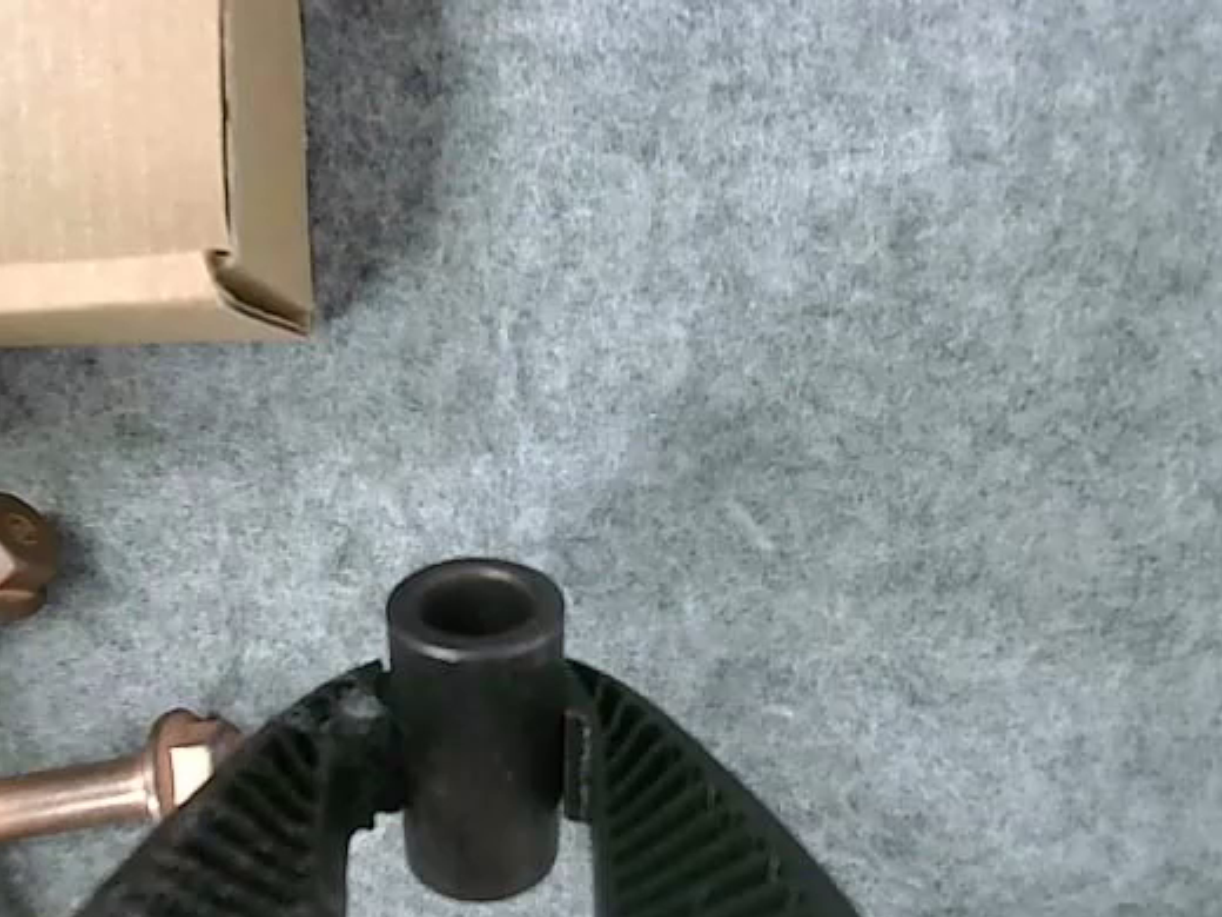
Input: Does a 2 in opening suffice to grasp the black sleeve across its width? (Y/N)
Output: Y
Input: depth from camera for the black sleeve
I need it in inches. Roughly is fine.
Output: The depth is 4 in.
